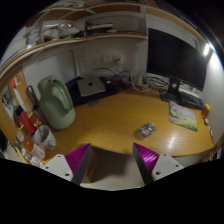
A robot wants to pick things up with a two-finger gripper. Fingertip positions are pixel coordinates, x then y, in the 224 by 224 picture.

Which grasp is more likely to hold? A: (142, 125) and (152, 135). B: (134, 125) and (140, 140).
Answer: A

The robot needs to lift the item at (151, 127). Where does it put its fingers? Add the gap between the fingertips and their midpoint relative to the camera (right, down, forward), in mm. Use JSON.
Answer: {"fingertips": [[144, 123], [150, 138]], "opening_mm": 89, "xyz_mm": [169, 91, 391]}

